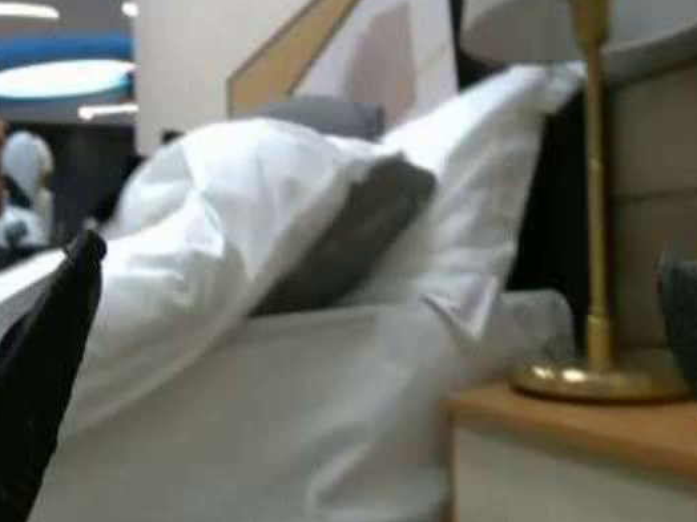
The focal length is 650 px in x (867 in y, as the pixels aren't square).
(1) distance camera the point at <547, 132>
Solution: 105.3 centimeters.
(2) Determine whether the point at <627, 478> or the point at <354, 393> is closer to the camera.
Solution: The point at <627, 478>.
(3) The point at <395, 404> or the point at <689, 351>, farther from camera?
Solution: The point at <395, 404>.
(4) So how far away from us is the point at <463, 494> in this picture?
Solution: 81.3 centimeters.
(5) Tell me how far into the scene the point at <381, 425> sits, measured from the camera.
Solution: 82.0 centimeters.
